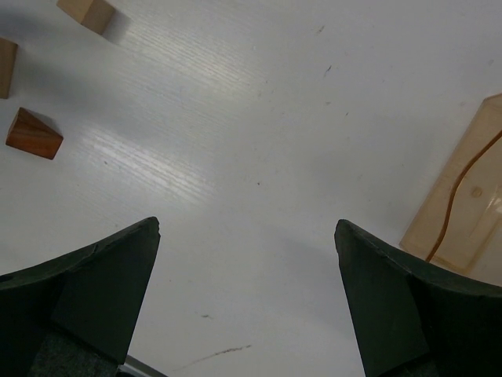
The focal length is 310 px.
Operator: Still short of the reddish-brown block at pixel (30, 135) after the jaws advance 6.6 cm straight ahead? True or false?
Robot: true
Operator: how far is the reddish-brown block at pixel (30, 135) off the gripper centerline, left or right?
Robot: 22.7 cm to the left
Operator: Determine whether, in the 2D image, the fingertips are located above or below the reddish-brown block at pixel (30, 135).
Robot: below
